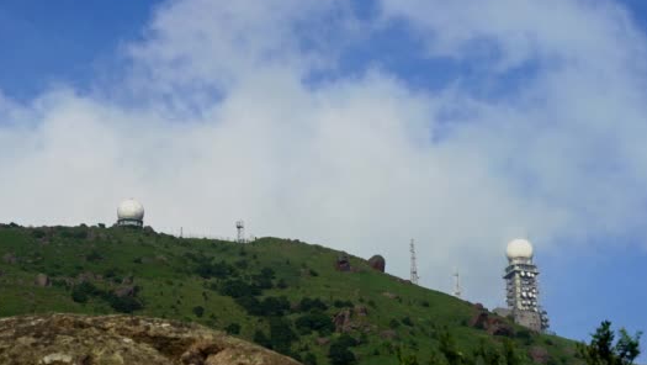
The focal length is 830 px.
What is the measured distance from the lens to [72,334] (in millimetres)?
20832

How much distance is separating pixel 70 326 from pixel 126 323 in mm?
1496

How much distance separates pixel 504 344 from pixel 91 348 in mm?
10928

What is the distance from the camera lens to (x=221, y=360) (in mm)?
21725

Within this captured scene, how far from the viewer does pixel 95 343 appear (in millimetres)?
20669

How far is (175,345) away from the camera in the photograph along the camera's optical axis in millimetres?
21866

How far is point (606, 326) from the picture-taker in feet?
77.3

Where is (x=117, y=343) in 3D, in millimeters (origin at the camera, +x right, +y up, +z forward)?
(-5205, -4065, 20786)

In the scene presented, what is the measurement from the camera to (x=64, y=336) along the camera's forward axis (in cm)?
2070

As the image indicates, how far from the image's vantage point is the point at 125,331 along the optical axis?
2179 cm

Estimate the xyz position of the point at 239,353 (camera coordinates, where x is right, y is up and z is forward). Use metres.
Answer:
(-2.24, -4.55, 21.97)

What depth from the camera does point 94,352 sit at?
2034 cm

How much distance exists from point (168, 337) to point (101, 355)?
2.20 metres

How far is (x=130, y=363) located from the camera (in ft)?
66.1

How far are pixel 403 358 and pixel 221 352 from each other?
5124 mm

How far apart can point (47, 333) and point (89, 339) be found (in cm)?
106

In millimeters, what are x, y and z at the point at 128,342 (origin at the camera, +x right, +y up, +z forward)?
(-4987, -4085, 21055)

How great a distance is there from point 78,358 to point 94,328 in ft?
4.88
